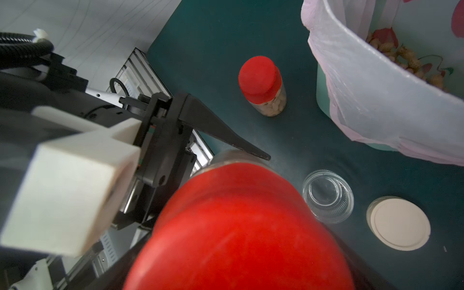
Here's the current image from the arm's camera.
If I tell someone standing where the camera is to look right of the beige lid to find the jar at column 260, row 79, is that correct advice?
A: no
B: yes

A

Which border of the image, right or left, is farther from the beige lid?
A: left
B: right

A

